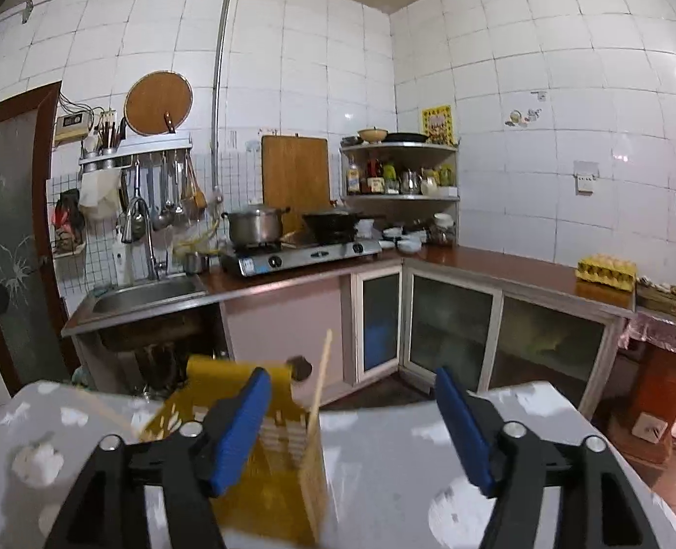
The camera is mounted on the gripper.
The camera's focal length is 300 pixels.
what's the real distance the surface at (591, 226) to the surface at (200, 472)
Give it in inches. The distance is about 67.1in.
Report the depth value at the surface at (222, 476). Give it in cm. Roughly 6.3cm.
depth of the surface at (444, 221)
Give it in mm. The depth is 1782mm.
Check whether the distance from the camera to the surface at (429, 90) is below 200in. yes
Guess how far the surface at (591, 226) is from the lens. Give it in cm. Approximately 111.3cm.
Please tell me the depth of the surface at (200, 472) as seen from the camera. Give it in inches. It's 2.3in away.
